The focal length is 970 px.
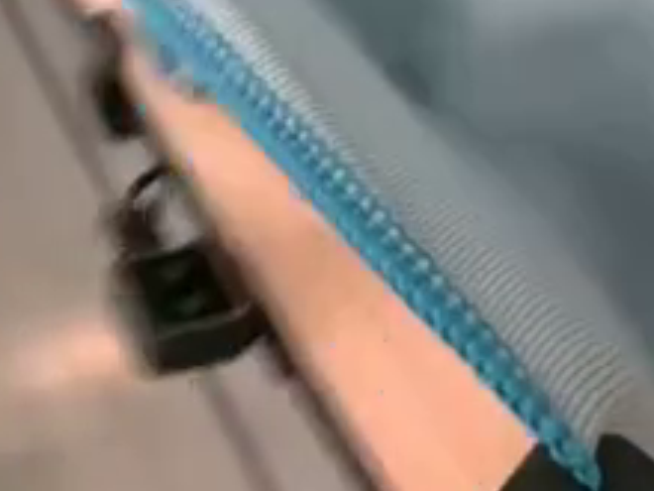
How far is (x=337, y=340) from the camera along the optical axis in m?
0.367

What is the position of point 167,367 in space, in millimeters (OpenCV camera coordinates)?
(-60, 48, 389)

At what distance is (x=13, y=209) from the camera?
3554mm

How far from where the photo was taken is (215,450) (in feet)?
8.265

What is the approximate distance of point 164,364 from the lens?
1.272ft

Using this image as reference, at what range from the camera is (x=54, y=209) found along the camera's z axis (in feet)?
10.556

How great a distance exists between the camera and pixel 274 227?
392mm

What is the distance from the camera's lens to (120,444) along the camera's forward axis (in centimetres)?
311.2

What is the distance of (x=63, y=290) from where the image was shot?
3.275 meters

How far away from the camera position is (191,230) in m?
0.447
